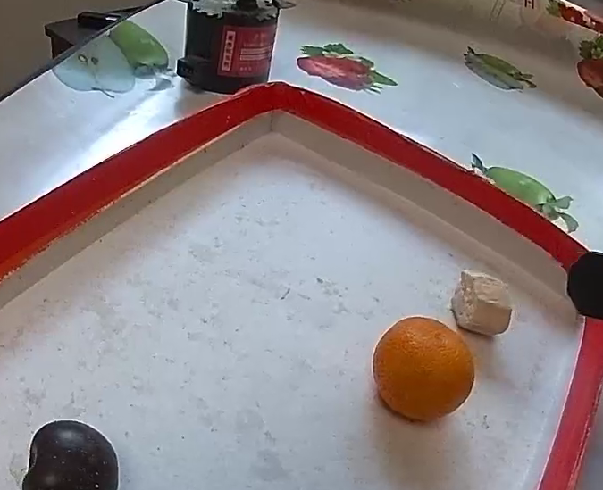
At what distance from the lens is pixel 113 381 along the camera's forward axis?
0.170m

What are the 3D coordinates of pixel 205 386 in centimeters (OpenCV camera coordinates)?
(-3.2, 4.7, 17.7)

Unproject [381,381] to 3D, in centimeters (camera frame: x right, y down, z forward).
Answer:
(2.7, 4.5, 17.9)

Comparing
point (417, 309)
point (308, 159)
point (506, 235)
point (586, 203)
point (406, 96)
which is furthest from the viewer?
point (406, 96)

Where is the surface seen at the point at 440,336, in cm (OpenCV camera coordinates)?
(4.7, 2.9, 17.8)

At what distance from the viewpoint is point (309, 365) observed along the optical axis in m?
0.193

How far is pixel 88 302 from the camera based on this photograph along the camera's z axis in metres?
0.193

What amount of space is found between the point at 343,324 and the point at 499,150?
226 millimetres

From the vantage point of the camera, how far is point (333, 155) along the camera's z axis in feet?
0.978

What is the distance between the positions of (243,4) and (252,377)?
24.5cm

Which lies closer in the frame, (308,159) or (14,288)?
(14,288)

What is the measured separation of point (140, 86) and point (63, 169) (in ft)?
0.330

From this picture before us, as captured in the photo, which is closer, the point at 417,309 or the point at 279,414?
the point at 279,414

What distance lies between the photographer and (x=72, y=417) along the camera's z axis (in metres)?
0.157

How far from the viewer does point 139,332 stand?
188mm

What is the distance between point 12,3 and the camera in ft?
4.665

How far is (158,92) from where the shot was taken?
1.079 feet

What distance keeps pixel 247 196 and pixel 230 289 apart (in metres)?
0.062

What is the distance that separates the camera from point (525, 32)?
0.568m

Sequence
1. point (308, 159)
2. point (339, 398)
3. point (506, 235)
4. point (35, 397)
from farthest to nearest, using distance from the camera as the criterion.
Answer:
point (308, 159) → point (506, 235) → point (339, 398) → point (35, 397)

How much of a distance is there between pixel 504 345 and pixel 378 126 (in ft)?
0.413

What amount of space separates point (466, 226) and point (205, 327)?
0.497 ft

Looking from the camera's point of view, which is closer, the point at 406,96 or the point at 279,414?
the point at 279,414
